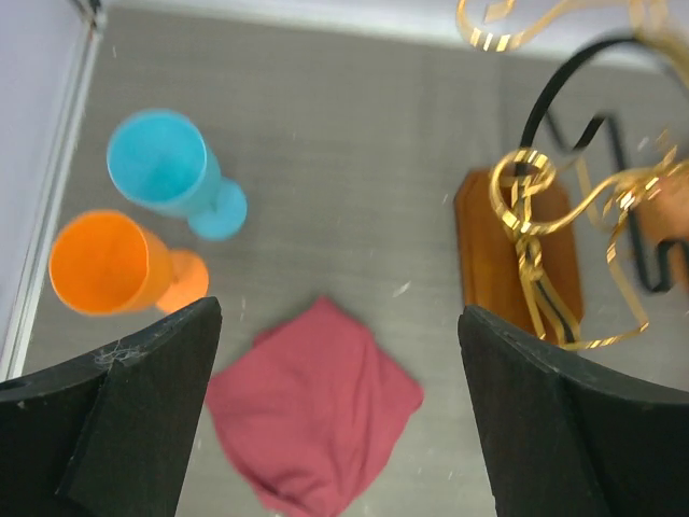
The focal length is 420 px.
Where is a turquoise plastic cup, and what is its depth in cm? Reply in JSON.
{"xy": [164, 167], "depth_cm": 39.5}
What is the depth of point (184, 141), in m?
0.372
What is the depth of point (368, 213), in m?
0.510
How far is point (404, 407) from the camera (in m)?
0.449
